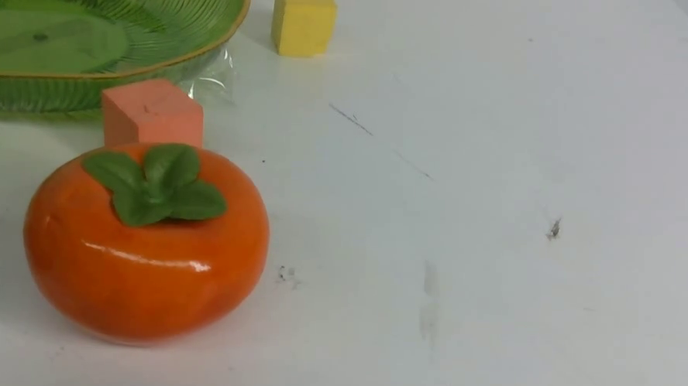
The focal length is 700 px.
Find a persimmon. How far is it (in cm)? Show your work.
Location: (148, 229)
Edge pixels: (31, 274), (264, 204)
Size in pixels = sqrt((264 - 31)**2 + (274 - 204)**2) = 243 px
Physical size ~ 8.7 cm
Distance from the camera = focal length * physical size / size in pixels = 700 * 8.7 / 243 = 25.1 cm
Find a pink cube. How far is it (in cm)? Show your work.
Location: (152, 114)
Edge pixels: (103, 112), (203, 113)
Size in pixels = sqrt((203 - 103)**2 + (113 - 112)**2) = 100 px
Physical size ~ 4.8 cm
Distance from the camera = focal length * physical size / size in pixels = 700 * 4.8 / 100 = 33.6 cm
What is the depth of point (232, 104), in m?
0.415
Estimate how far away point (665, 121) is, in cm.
48.2
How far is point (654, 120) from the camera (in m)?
0.479
